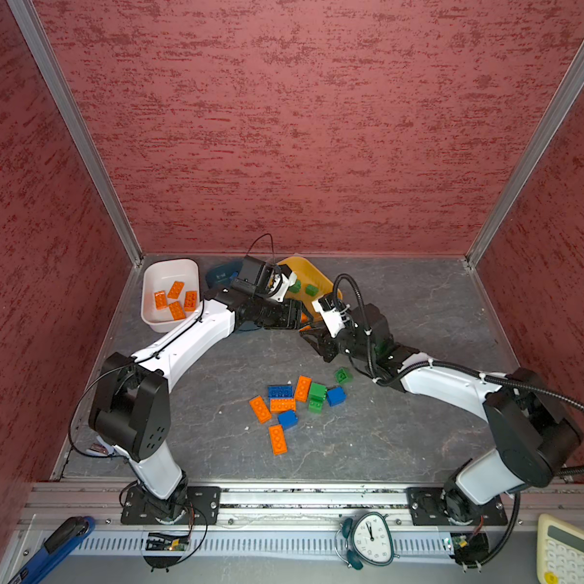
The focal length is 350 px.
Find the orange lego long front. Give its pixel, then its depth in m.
(277, 437), 0.847 m
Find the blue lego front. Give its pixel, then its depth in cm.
(289, 419), 87.8 cm
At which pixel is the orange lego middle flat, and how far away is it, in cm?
(277, 405), 88.5 cm
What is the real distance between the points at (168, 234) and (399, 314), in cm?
81.0
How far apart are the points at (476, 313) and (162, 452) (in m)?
0.96
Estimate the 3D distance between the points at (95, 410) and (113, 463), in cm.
44.0
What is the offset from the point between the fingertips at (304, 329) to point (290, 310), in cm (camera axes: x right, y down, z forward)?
-3.6, -5.3, -10.6
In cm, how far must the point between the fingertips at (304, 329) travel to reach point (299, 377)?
16.4
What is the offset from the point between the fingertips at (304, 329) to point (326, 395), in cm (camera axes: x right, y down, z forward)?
5.6, 17.1, 3.1
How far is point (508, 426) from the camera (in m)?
0.46
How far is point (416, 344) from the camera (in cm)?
103.1
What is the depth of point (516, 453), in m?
0.47
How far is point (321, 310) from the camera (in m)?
0.77
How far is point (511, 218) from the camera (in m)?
1.07
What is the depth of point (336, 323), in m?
0.77
